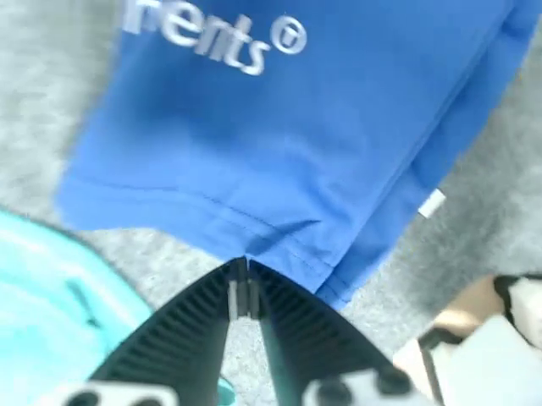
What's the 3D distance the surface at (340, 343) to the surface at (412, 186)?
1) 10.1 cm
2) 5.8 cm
1) 10.1 cm

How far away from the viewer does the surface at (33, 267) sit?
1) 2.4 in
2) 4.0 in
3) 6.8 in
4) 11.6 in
3) 6.8 in

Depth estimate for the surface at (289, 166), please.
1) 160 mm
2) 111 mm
1) 160 mm

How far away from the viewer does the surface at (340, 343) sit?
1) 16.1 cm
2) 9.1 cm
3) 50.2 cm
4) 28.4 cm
2) 9.1 cm

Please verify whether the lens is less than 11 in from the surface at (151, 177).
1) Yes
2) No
1) Yes

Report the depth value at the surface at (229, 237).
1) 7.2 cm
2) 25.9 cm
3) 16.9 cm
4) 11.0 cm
3) 16.9 cm

